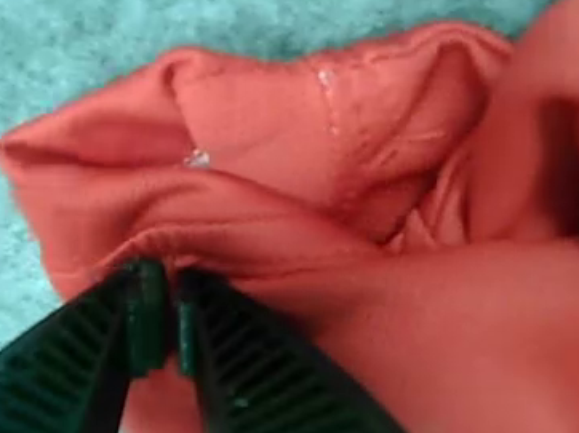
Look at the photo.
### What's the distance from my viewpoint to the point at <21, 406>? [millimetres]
About 88 millimetres

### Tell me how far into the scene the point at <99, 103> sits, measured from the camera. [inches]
About 3.9 inches

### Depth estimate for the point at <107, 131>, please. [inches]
About 4.1 inches

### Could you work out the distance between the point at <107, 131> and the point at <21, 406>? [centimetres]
About 3.9 centimetres

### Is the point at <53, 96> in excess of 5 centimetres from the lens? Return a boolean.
True

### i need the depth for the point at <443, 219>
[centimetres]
About 11.4 centimetres

